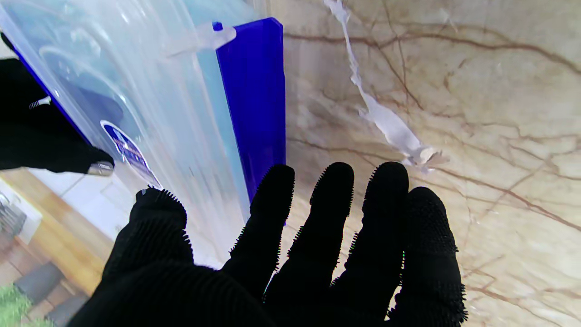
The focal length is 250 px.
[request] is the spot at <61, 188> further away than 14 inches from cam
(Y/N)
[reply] Y.
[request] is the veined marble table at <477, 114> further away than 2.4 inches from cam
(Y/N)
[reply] Y.
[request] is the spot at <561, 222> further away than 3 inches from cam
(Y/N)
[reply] Y.
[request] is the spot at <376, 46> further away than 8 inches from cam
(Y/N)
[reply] N.
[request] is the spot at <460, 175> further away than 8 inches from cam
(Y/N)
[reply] N.
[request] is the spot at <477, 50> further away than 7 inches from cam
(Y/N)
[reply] N.
